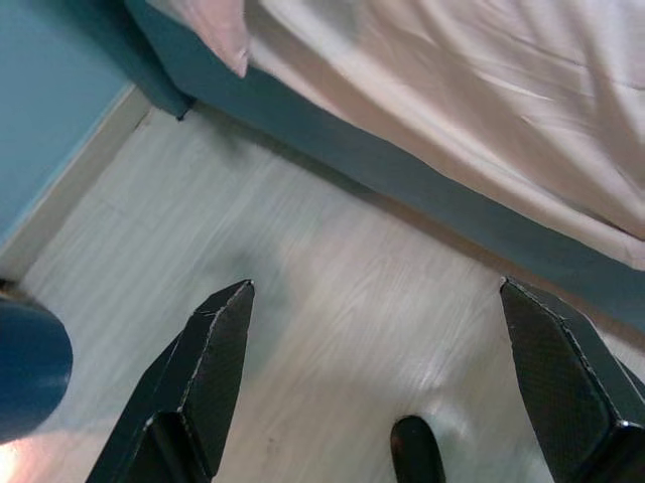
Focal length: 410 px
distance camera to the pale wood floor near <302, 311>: 0.678 m.
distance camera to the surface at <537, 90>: 0.277 m.
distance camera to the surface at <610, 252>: 0.360 m.
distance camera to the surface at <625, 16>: 0.231 m.
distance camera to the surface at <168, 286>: 0.712 m.
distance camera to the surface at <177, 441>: 0.070 m.
